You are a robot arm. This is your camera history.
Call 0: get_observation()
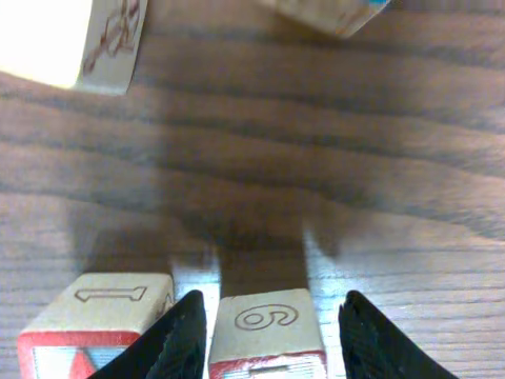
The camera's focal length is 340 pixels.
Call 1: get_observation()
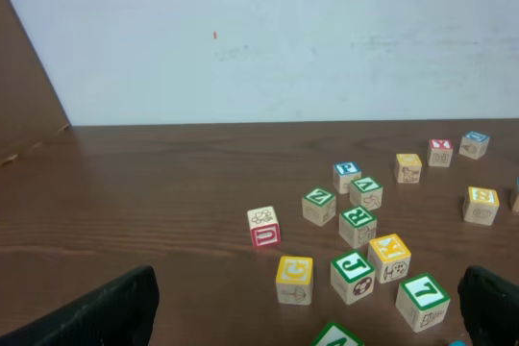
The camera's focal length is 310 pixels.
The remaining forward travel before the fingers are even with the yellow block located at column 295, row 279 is 5.2 inches.
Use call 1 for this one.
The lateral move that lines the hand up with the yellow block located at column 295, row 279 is 0.3 inches left.
